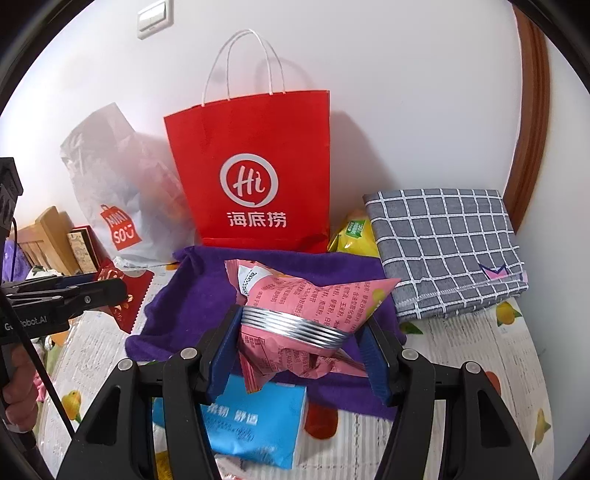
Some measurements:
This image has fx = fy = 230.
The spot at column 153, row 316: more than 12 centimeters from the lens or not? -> Yes
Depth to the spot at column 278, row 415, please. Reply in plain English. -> The spot at column 278, row 415 is at a depth of 16.4 centimeters.
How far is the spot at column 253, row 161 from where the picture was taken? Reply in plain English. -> The spot at column 253, row 161 has a depth from the camera of 27.9 centimeters.
